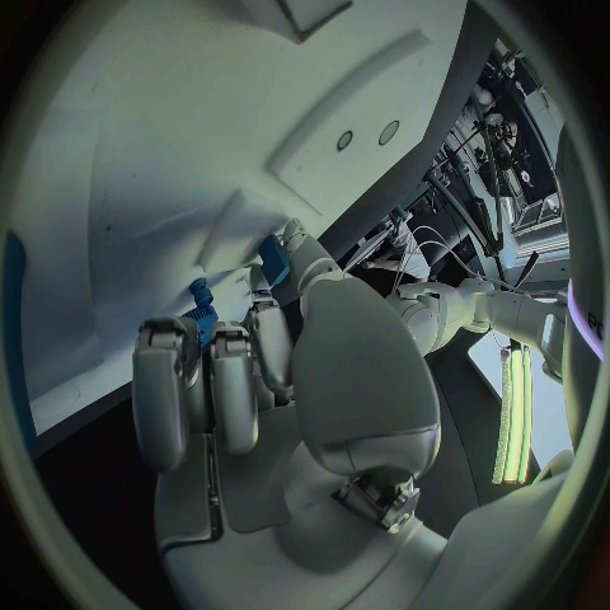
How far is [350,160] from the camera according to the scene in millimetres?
109

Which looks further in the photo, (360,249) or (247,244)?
(360,249)

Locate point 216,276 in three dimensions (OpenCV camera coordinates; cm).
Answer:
(-6.9, -1.9, 13.2)

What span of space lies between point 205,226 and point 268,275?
5.3cm

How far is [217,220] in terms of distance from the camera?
8.4 cm

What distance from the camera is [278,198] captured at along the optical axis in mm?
104

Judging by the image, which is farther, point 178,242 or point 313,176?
point 313,176

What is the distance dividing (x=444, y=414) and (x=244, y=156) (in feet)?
7.290

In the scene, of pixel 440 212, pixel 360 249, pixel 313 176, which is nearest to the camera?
pixel 313 176

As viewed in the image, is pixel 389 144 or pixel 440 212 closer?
pixel 389 144

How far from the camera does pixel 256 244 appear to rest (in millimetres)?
124

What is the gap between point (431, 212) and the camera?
102.0cm

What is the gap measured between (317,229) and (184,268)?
14.9cm

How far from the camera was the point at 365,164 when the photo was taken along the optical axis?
12.8cm

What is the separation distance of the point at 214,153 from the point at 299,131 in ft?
0.144

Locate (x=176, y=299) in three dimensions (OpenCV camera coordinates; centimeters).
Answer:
(-9.4, -0.3, 11.0)

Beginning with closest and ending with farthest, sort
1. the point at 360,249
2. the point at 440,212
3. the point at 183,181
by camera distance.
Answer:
the point at 183,181 < the point at 440,212 < the point at 360,249

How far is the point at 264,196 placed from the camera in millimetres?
94

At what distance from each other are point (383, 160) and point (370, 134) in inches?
2.63

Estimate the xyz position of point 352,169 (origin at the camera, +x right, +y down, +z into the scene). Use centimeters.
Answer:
(4.4, -9.1, 12.3)

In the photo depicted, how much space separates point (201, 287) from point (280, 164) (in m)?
0.089

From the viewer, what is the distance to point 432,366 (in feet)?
6.333

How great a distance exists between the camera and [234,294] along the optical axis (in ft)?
0.631
